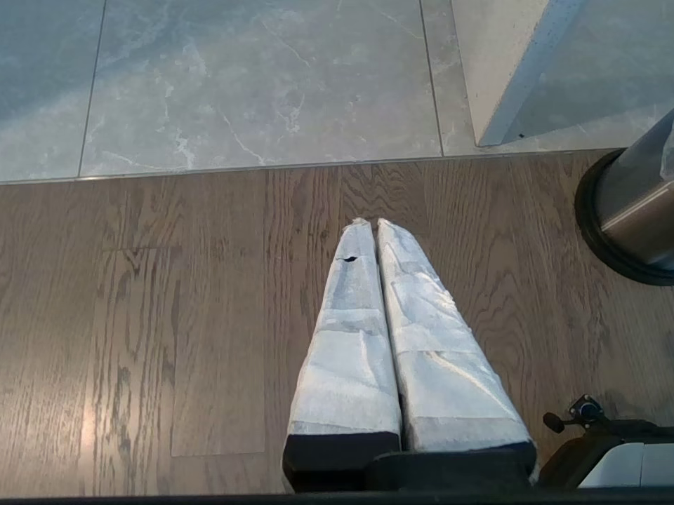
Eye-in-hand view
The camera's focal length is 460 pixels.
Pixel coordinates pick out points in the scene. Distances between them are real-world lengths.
the spot at pixel (601, 156) to the spot at pixel (624, 320) dist ... 27.8 cm.
the spot at pixel (332, 212) to the spot at pixel (182, 319) dist ... 28.3 cm.
the spot at pixel (570, 41) to the spot at pixel (519, 232) dist ... 40.2 cm.
camera range to the spot at pixel (624, 320) ... 67.2 cm.
